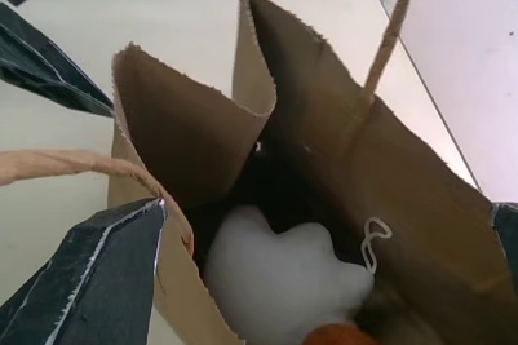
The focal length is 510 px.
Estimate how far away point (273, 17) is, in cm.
18.1
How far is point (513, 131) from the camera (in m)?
0.37
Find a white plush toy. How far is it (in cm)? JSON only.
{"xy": [278, 286], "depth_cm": 22.2}
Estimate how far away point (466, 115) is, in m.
0.37
